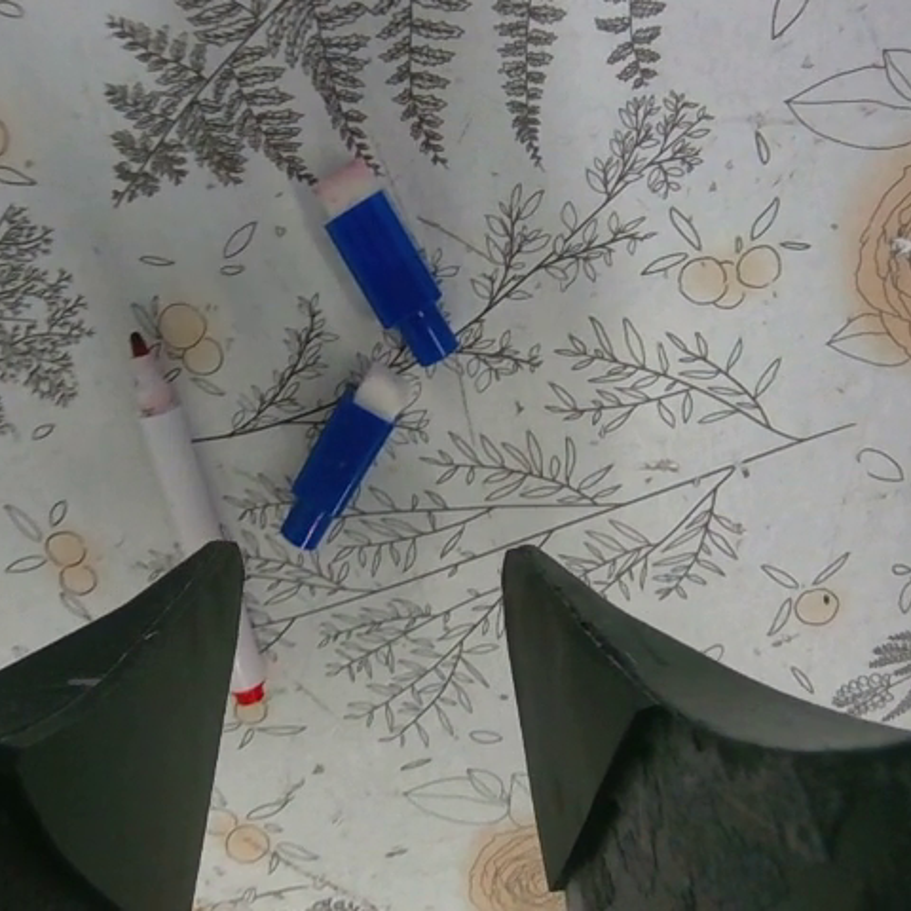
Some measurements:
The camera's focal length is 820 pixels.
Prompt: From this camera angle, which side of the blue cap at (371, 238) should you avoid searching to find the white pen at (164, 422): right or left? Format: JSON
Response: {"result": "right"}

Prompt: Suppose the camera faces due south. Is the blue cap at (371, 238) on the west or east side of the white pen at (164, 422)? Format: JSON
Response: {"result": "west"}

